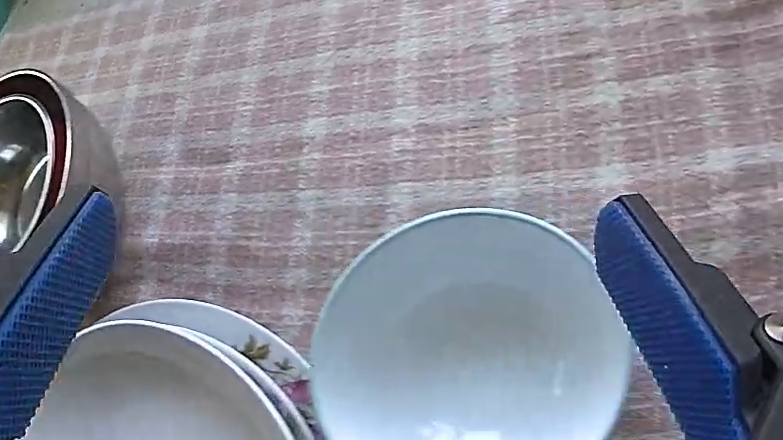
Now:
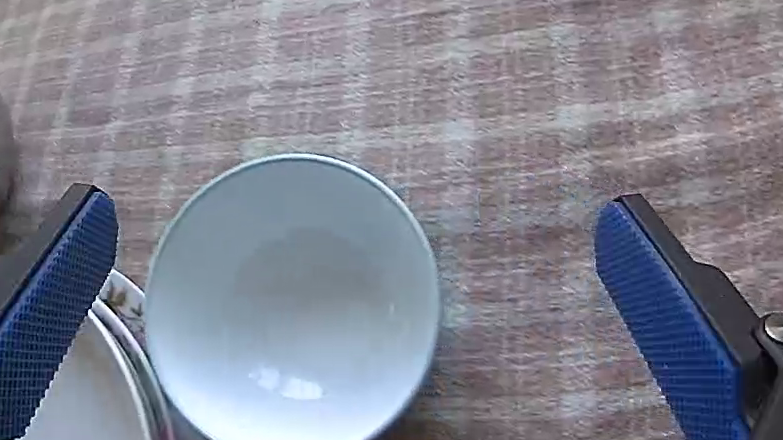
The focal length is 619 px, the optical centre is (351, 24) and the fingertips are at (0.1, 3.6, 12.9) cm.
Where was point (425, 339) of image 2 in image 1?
[613, 389]
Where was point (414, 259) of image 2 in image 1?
[596, 307]
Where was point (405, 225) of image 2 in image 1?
[586, 274]
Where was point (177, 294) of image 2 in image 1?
[345, 352]
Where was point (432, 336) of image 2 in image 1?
[621, 386]
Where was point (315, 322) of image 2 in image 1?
[491, 375]
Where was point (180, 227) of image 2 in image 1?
[348, 285]
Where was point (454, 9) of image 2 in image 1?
[600, 52]
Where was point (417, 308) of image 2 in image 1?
[602, 357]
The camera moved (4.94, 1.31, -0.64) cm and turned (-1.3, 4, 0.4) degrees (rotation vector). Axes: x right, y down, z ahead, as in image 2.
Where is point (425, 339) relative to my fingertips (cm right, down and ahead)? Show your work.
Match in image 1: (613, 389)
Lens distortion: too large to triangulate
Depth by eye ~ 16.9 cm
Right of the camera ~ 2.2 cm
Down from the camera ~ 9.6 cm
From the fingertips = (right, down, depth) - fingertips = (2.2, 9.6, 16.9) - (0.1, 3.6, 12.9) = (2.1, 6.0, 4.0) cm
Would closing now pinch that exact spot? no
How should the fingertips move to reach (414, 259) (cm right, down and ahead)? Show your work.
Match in image 1: (596, 307)
Lens distortion: too large to triangulate
Depth by eye ~ 18.8 cm
Right of the camera ~ 2.0 cm
Down from the camera ~ 7.6 cm
From the fingertips = (right, down, depth) - fingertips = (2.0, 7.6, 18.8) - (0.1, 3.6, 12.9) = (1.9, 4.0, 5.9) cm
Would closing now pinch that exact spot? no
